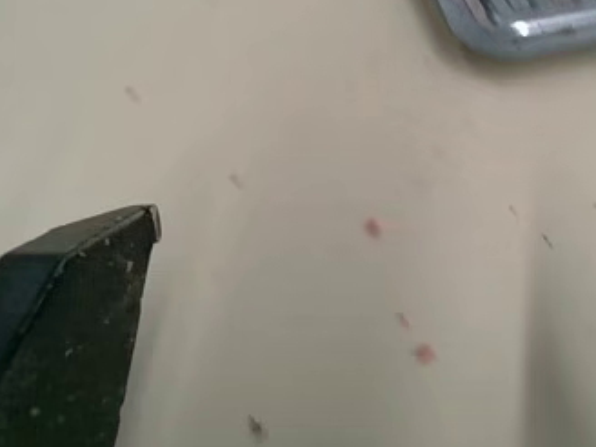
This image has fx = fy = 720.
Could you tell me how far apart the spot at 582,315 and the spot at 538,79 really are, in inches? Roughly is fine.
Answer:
3 in.
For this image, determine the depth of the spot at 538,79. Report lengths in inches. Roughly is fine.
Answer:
7 in.
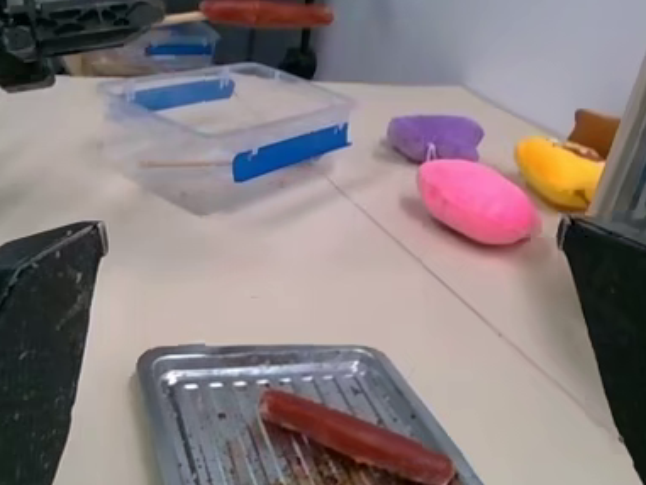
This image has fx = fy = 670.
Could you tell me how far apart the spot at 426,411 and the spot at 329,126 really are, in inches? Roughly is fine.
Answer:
12 in.
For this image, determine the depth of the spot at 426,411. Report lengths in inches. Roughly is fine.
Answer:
13 in.
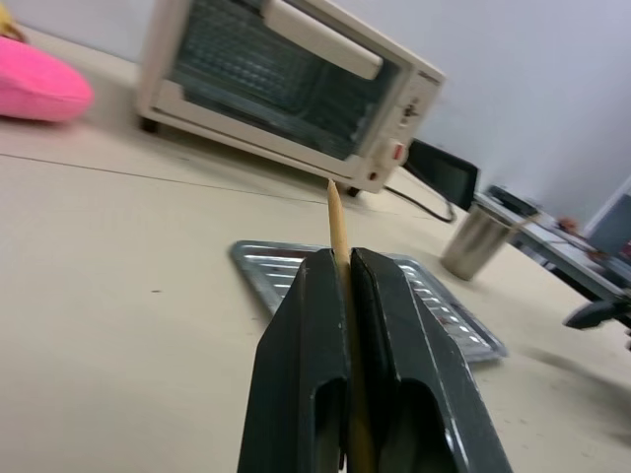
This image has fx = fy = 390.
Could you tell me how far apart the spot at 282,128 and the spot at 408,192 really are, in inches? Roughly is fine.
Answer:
14 in.
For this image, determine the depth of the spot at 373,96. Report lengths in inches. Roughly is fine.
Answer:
17 in.
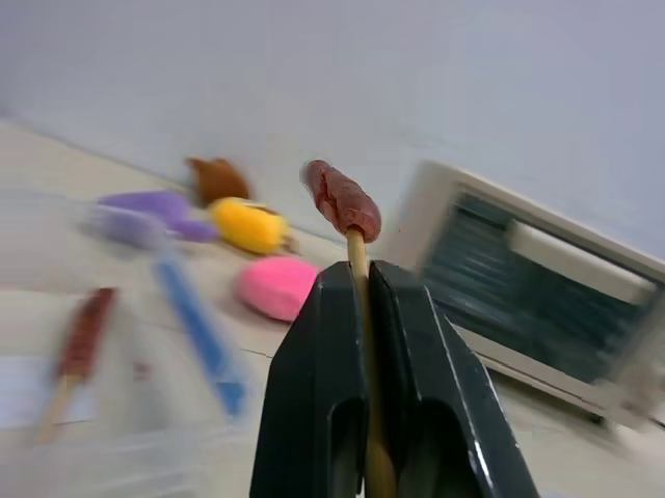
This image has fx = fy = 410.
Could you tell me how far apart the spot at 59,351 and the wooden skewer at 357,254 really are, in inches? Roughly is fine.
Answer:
8 in.
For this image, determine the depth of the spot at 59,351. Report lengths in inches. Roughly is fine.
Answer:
9 in.
